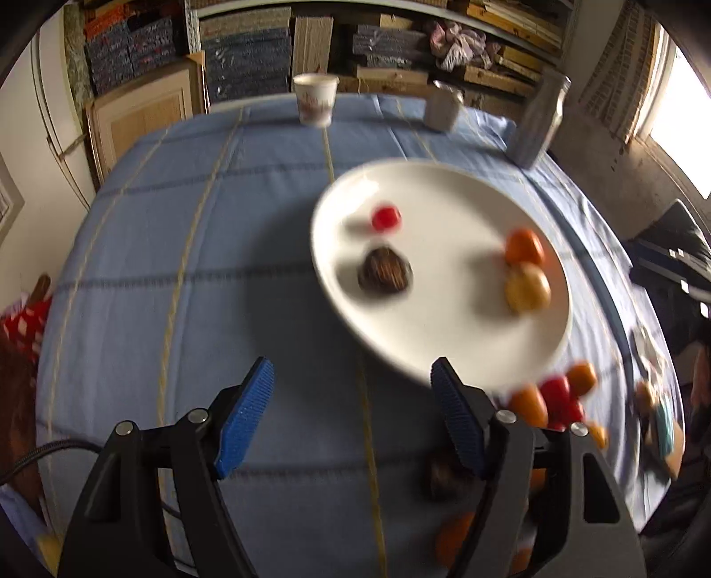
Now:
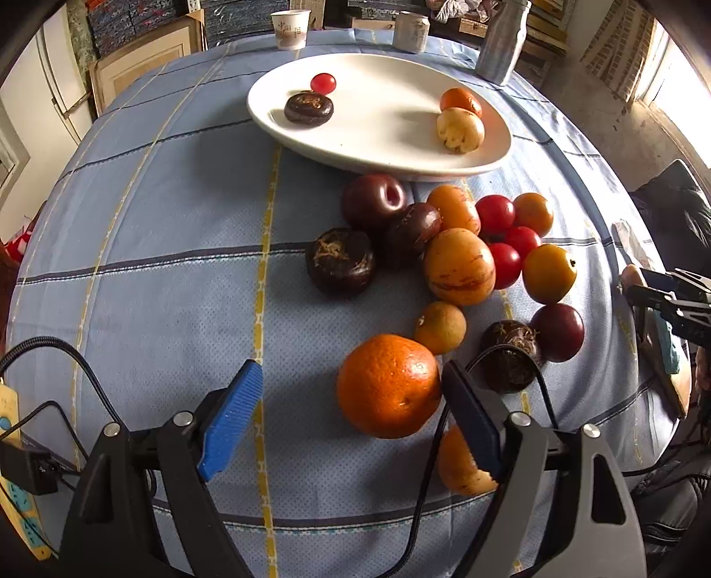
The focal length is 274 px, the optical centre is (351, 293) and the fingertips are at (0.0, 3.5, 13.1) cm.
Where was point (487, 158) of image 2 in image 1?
[555, 337]
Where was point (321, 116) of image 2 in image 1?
[401, 291]
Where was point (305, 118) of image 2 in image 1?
[383, 293]
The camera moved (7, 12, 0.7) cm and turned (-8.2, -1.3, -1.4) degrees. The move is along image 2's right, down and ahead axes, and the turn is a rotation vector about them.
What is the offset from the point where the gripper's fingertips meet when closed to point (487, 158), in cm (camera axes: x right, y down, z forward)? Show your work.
Match in image 1: (555, 337)
Lens distortion: too large to triangulate
Depth by eye ≈ 19.4 cm
Right of the camera ≈ 11.8 cm
Down from the camera ≈ -11.7 cm
From the fingertips = (right, down, depth) - fingertips = (11.8, -11.7, 19.4) - (0.0, 3.5, 13.1) = (11.8, -15.2, 6.3) cm
If I closed now, would that point be between the fingertips? no
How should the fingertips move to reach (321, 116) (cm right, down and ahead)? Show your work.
Match in image 1: (401, 291)
Lens distortion: too large to triangulate
Depth by eye ≈ 19.8 cm
Right of the camera ≈ -2.5 cm
Down from the camera ≈ -15.1 cm
From the fingertips = (right, down, depth) - fingertips = (-2.5, -15.1, 19.8) - (0.0, 3.5, 13.1) = (-2.5, -18.6, 6.7) cm
If I closed now, would that point be between the fingertips? no
